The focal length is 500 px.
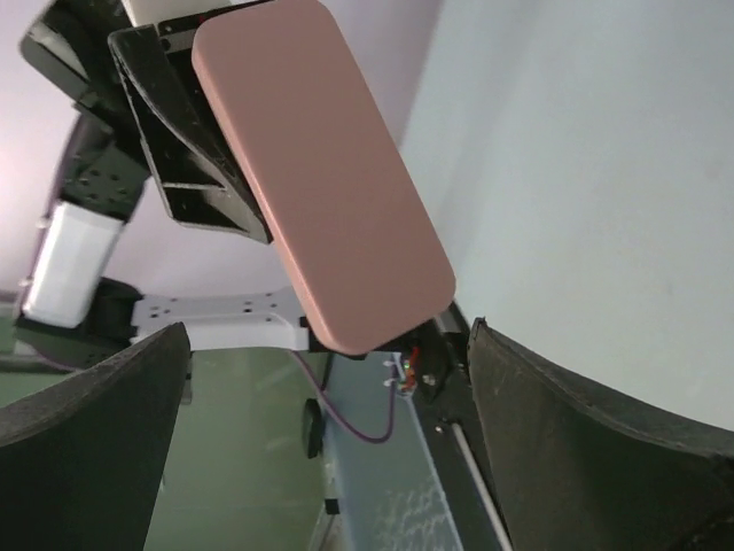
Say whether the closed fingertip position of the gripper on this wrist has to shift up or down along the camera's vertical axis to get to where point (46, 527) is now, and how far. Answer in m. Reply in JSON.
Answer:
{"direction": "down", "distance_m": 0.021}

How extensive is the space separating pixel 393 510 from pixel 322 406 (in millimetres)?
424

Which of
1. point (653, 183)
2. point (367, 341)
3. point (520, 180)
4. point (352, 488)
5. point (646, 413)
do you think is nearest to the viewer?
point (646, 413)

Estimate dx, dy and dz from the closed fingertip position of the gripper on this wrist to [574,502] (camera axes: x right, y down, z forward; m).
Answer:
(0.047, 0.022, -0.063)

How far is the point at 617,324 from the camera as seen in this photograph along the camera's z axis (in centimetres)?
33.8

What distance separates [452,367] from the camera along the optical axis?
1.765 feet

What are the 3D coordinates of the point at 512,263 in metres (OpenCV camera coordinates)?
(0.130, -0.011, 0.458)

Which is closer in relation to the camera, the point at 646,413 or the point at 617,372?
the point at 646,413

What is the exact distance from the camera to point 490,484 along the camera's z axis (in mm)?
458

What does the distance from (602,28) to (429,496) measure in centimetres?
48.6

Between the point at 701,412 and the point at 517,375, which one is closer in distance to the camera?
the point at 517,375

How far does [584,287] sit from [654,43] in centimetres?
16.4

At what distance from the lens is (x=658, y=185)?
315 millimetres

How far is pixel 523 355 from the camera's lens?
0.115m

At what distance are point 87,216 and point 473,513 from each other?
17.07 inches

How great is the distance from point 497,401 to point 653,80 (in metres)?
0.293

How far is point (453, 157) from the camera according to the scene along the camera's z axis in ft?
1.911

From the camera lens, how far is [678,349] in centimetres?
29.5

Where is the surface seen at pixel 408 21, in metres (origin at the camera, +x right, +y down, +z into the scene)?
(0.058, -0.362, 0.708)

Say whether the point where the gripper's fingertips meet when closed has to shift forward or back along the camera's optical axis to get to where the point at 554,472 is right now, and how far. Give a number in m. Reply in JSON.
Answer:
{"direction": "back", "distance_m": 0.055}

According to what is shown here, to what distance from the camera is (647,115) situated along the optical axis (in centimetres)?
32.6

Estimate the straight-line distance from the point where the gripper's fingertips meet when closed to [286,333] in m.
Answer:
0.410

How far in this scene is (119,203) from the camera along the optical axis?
1.222 ft

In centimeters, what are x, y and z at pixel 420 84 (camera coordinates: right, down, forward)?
(7.3, -26.6, 69.5)

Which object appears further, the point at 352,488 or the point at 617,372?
the point at 352,488

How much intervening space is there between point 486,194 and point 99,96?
35.6cm

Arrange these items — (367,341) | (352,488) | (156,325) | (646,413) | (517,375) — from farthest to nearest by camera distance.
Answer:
1. (352,488)
2. (156,325)
3. (367,341)
4. (517,375)
5. (646,413)
